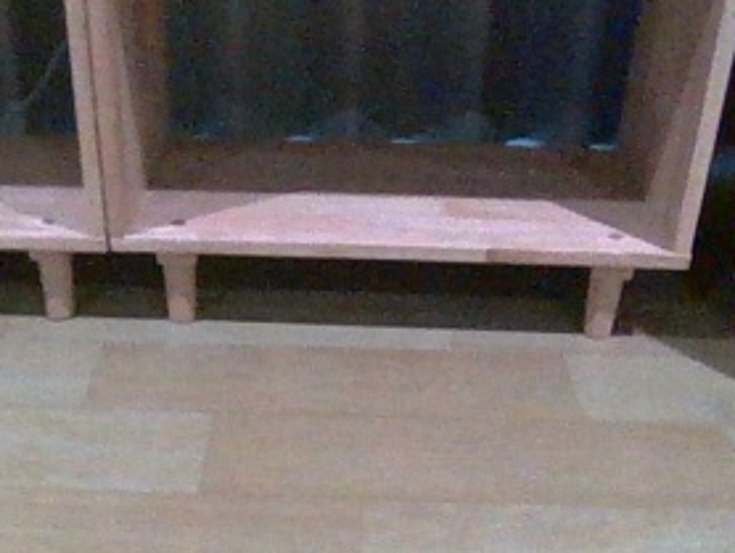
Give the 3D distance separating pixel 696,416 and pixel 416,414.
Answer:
About 275 millimeters.
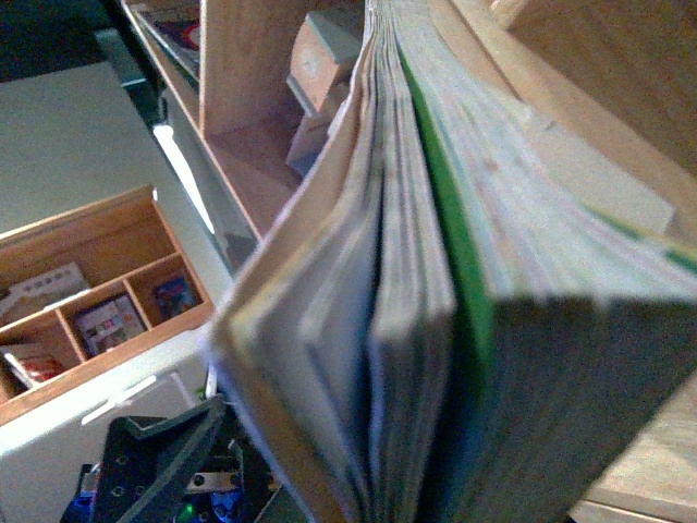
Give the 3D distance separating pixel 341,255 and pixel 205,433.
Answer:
About 215 millimeters.
